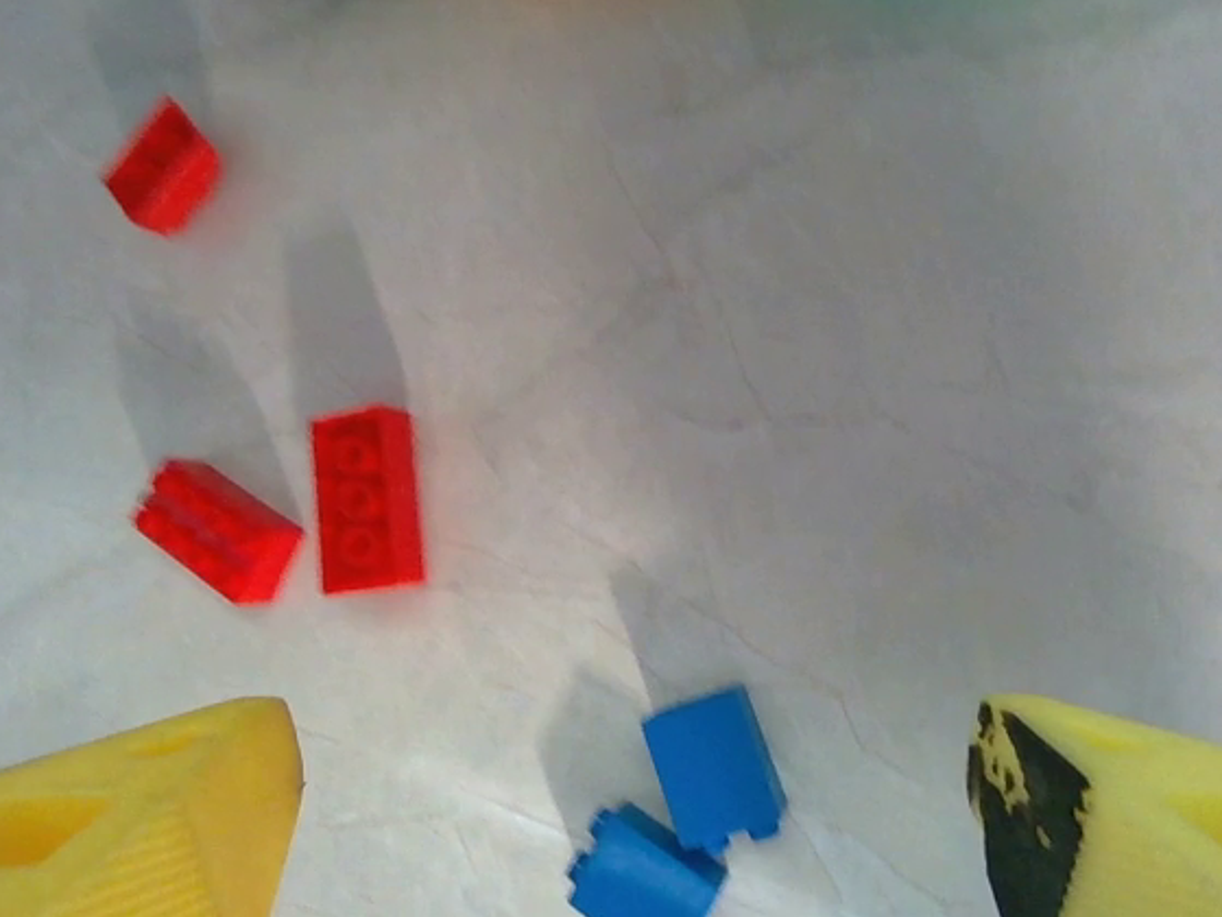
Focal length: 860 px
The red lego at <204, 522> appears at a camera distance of 321 mm.
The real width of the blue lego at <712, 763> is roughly 34 mm.
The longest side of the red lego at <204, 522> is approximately 64 mm.
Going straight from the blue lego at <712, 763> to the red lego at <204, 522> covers 206 mm.
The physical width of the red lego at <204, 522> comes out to 34 mm.
